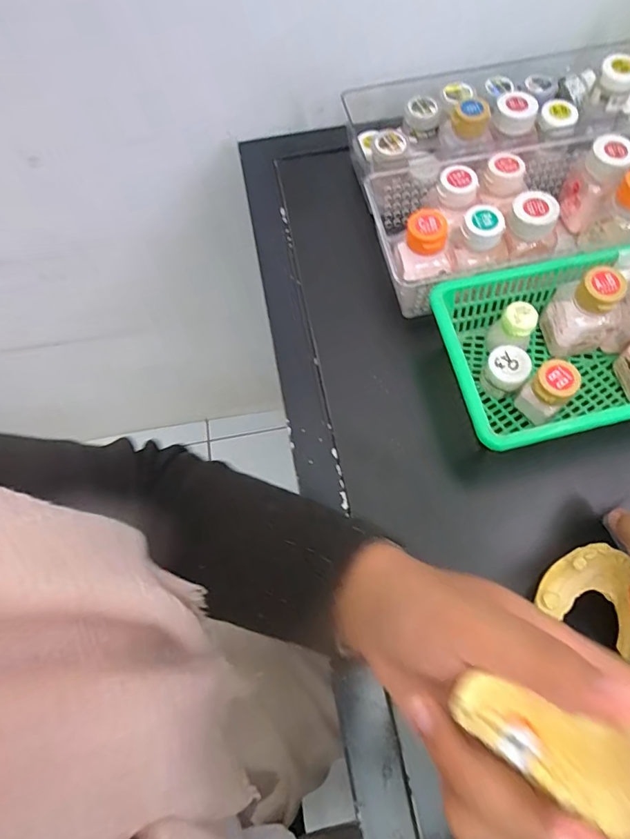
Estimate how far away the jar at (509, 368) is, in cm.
34.8
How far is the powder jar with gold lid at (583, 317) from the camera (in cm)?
34.0
